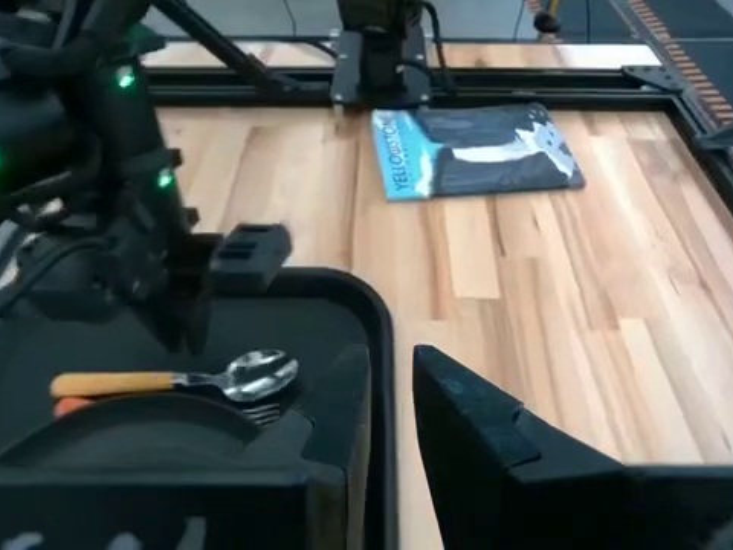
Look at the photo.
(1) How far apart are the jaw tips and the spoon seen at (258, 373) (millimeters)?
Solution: 298 millimeters
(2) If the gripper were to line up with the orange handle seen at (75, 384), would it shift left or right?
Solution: Left
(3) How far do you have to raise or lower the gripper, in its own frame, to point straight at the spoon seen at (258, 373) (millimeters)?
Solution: 152 millimeters down
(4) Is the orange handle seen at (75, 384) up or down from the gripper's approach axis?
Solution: Down
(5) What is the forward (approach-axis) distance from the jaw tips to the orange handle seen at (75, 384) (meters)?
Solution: 0.232 meters
